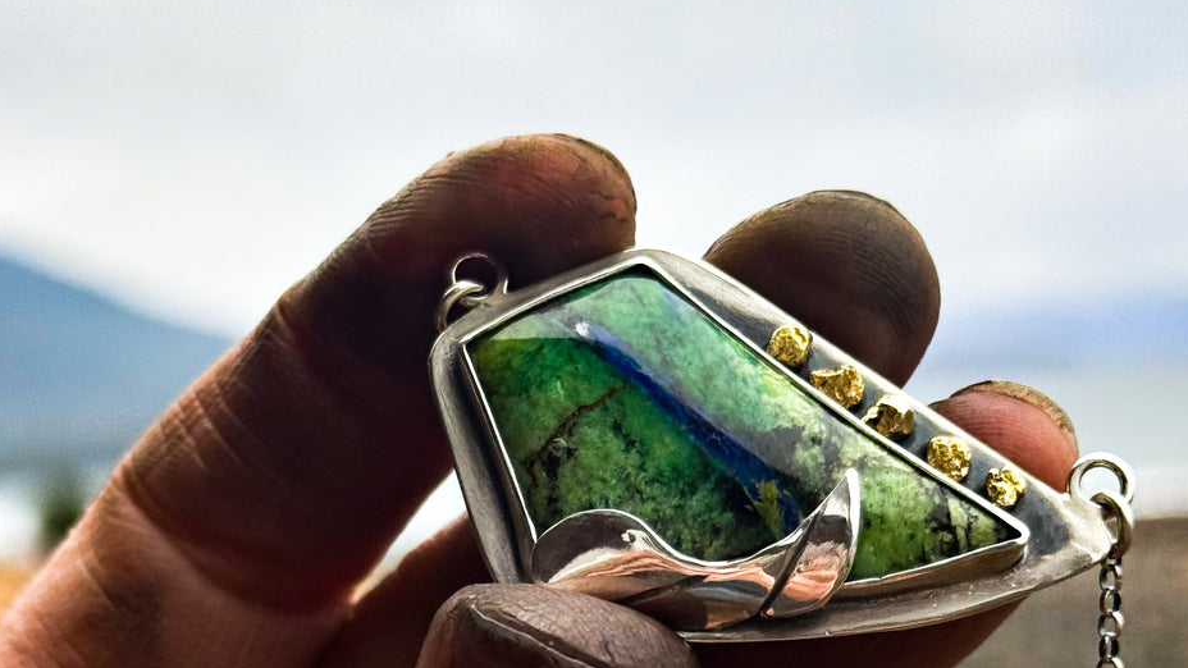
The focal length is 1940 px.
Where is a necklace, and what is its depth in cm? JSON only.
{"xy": [768, 567], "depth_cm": 14.0}
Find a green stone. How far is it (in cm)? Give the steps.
Location: (697, 434)
Endpoints: (470, 347), (999, 541)
Span in the image = √((999 − 470)² + (541 − 347)²) = 563 px
Physical span ≈ 4.2 cm
Distance = focal length × physical span / span in the image = 1940 × 4.2 / 563 = 14.5 cm
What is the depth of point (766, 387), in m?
0.15
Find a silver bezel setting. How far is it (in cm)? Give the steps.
Location: (753, 321)
Endpoints: (430, 362), (1099, 559)
Span in the image = √((1099 − 430)² + (559 − 362)²) = 697 px
Physical span ≈ 5.2 cm
Distance = focal length × physical span / span in the image = 1940 × 5.2 / 697 = 14.5 cm
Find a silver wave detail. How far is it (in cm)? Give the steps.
Location: (703, 581)
Endpoints: (531, 568), (850, 561)
Span in the image = √((850 − 531)² + (568 − 561)²) = 319 px
Physical span ≈ 2.3 cm
Distance = focal length × physical span / span in the image = 1940 × 2.3 / 319 = 14.0 cm
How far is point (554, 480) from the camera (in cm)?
14.7
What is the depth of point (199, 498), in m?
0.16
